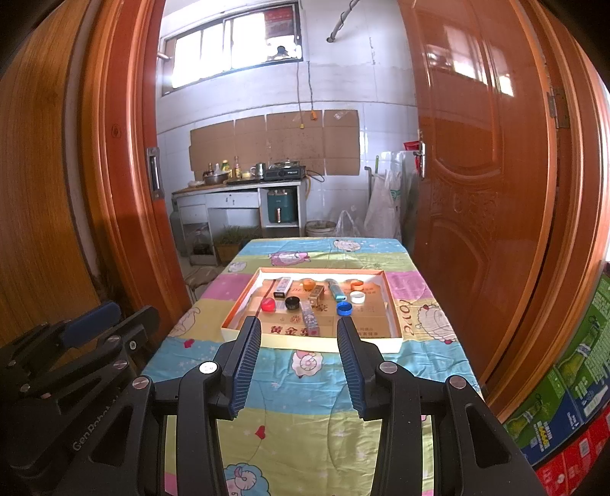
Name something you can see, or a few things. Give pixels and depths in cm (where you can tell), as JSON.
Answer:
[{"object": "cardboard tray", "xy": [393, 313], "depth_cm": 40.0}, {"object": "blue cap", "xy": [344, 308], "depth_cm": 43.5}, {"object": "floral clear case", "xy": [310, 322]}, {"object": "black cap", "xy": [292, 302], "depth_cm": 46.1}, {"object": "red bottle cap", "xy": [268, 304], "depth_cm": 45.6}]

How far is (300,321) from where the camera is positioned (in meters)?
0.424

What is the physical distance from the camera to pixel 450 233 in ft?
2.562

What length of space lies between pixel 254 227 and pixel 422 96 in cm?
180.7

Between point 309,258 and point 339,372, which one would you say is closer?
point 339,372

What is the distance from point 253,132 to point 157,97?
1497mm

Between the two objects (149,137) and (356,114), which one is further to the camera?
(356,114)

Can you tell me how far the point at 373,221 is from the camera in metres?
1.608

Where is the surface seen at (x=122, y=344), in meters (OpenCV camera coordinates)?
(-0.092, 0.043, 0.090)

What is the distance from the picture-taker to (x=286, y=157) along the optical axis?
2129 mm

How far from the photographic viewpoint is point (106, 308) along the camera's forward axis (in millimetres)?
129

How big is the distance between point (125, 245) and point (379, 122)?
2.273 meters

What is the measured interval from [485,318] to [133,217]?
906 mm

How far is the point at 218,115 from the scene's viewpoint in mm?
2019

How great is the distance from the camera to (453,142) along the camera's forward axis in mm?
653

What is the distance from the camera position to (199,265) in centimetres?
220.6

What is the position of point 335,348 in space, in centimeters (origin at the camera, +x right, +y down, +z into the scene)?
(5.4, 13.6, 34.7)

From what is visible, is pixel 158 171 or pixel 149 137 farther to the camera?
pixel 158 171
